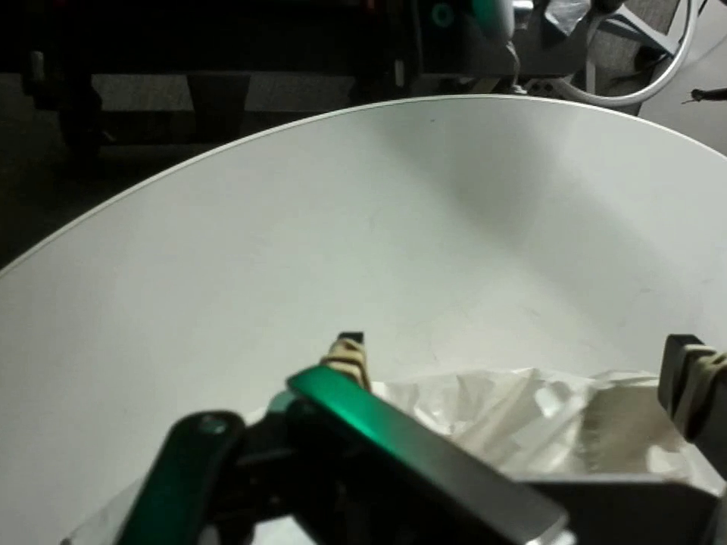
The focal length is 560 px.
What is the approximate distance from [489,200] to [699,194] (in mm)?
169

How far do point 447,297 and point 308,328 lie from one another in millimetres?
89

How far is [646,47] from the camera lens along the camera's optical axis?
1.408 metres

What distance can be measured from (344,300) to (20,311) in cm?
16.8

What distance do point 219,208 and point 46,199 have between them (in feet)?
3.020

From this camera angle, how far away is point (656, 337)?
0.391m

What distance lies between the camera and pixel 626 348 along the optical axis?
0.386 metres

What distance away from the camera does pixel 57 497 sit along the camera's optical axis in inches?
12.45

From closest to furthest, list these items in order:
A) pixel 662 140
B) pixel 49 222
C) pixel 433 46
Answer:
pixel 662 140
pixel 433 46
pixel 49 222

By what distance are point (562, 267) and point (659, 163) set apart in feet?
0.348

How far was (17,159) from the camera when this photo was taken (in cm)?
106.8

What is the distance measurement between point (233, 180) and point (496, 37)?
24.9 cm

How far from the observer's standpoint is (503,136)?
34.9cm

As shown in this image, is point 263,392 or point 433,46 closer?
point 263,392

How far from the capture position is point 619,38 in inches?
55.64

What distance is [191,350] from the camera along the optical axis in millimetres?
321

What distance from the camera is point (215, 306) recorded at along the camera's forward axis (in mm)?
321

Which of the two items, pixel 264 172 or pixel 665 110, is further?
pixel 665 110

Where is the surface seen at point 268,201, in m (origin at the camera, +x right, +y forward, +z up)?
(-0.053, 0.321, 0.040)

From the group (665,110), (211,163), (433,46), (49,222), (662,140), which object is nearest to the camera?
(211,163)

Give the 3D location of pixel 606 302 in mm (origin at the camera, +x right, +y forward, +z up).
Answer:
(171, 378, -21)

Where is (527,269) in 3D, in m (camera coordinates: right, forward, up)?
(0.109, 0.361, 0.002)

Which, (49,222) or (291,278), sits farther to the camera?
(49,222)
